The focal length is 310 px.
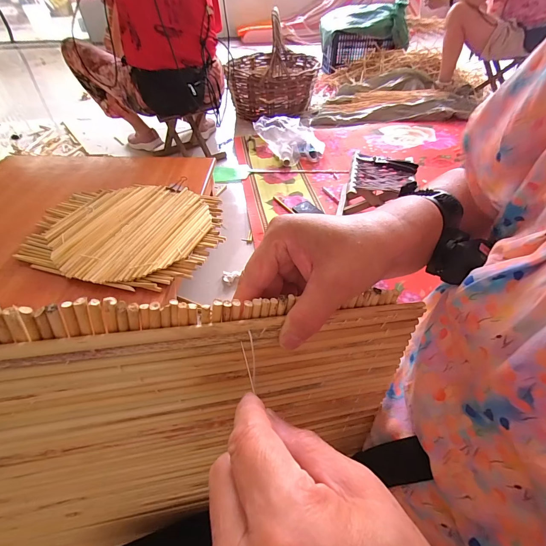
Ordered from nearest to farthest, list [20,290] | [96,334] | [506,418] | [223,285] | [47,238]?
[96,334], [506,418], [20,290], [47,238], [223,285]

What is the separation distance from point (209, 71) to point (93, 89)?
0.522 meters

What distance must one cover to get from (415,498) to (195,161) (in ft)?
3.175

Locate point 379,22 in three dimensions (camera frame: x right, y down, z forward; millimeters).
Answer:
(669, -1581, 1926)

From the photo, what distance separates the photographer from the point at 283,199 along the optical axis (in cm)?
120.5

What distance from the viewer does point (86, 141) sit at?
5.164 ft

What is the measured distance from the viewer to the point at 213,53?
3.782 ft

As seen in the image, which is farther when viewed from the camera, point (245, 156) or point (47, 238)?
point (245, 156)

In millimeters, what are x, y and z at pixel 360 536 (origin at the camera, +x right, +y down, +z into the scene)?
(27, 82, 95)

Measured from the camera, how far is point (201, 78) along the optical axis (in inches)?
44.33

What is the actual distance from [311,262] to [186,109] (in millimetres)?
1206

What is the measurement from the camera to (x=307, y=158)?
1.403 m

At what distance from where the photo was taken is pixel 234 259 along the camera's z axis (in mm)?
997

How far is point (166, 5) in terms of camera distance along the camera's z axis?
3.126ft

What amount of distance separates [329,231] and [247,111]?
67.86 inches

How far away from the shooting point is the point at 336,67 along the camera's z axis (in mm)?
2064

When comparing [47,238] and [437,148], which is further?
[437,148]

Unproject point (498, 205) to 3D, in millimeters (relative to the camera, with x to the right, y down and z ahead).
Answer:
(194, -58, 262)

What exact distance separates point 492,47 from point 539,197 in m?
2.224

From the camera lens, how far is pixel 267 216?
3.752 feet

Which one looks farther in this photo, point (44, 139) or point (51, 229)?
point (44, 139)

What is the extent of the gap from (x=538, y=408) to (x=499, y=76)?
2.443 metres

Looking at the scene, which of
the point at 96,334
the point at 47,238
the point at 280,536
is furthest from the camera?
the point at 47,238
